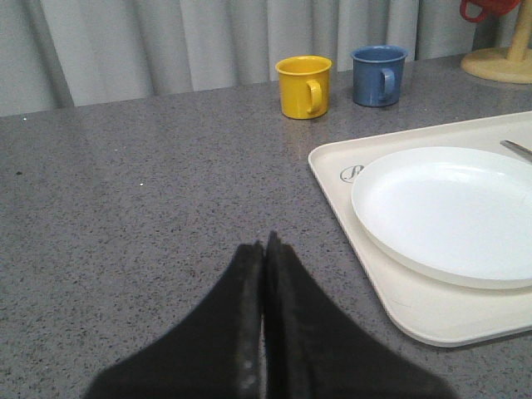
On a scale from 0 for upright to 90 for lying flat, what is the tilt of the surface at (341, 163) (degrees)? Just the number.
90
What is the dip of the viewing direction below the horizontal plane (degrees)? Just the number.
35
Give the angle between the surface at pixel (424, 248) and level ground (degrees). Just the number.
2
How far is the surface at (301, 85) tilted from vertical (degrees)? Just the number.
5
